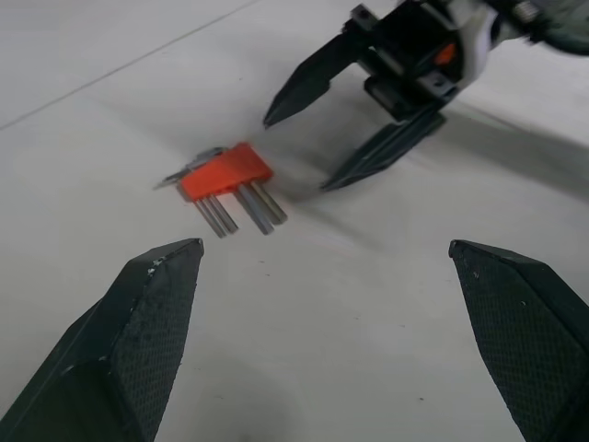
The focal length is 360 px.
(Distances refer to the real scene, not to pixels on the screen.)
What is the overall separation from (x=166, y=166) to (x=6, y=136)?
9.1 cm

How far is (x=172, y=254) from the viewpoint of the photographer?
0.082 m

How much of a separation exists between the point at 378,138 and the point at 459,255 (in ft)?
0.340

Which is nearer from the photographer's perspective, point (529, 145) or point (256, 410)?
point (256, 410)

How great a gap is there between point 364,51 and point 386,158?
0.231ft

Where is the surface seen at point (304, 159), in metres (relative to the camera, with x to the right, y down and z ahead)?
(0.005, -0.040, 0.231)

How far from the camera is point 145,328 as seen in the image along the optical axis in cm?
6.6

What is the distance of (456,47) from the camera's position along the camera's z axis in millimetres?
190

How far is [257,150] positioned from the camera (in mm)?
231

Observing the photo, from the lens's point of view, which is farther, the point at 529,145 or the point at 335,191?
the point at 529,145

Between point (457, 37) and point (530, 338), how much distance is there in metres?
0.171

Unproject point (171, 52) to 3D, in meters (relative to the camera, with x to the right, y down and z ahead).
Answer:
(-0.100, -0.137, 0.288)

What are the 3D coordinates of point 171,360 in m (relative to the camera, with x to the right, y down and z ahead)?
(-0.027, 0.030, 0.077)

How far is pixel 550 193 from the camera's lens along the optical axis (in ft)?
0.831

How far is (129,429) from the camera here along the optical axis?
6.0cm

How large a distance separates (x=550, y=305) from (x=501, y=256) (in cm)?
1.7

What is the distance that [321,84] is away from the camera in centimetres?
21.7

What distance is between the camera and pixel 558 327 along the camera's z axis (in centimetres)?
6.1

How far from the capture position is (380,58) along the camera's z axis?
0.202 meters

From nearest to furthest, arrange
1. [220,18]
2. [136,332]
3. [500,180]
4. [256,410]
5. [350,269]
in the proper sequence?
[136,332], [256,410], [350,269], [500,180], [220,18]

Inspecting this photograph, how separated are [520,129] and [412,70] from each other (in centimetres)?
16.9

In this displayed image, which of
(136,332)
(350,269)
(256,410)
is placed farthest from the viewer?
(350,269)

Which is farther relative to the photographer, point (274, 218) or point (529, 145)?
point (529, 145)
